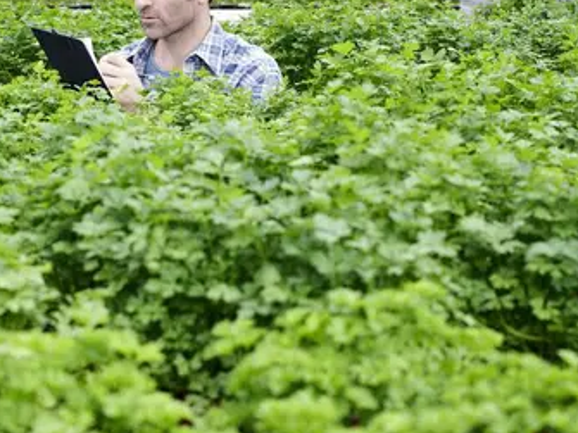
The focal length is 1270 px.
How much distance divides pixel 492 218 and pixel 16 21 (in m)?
4.05

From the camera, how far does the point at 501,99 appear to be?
4.15 metres

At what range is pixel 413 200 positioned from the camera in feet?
9.35

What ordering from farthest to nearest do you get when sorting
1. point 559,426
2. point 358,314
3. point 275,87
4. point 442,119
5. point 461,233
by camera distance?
point 275,87 → point 442,119 → point 461,233 → point 358,314 → point 559,426

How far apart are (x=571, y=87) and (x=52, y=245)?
6.55 feet

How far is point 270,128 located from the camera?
151 inches

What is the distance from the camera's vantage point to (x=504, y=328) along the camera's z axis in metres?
2.79

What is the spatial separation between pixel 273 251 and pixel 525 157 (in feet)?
2.78

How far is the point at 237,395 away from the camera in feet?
7.41

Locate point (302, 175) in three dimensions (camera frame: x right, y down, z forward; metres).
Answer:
(0.03, -0.09, 2.71)

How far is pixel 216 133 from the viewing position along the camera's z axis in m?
3.18

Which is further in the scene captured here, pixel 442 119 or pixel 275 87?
pixel 275 87

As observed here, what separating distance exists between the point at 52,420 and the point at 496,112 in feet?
7.49

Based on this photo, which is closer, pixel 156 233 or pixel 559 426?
pixel 559 426

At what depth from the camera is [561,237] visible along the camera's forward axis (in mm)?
2794

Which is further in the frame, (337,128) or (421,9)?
(421,9)

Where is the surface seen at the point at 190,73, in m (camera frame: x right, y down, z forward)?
(-0.40, -0.59, 5.15)

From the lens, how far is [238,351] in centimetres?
251

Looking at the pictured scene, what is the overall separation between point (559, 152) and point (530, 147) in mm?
249

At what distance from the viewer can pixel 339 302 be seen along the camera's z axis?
228 cm

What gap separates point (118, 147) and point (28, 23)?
140 inches

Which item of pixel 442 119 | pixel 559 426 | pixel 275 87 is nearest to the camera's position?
pixel 559 426

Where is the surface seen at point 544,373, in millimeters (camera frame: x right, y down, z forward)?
(426, 262, 2151)
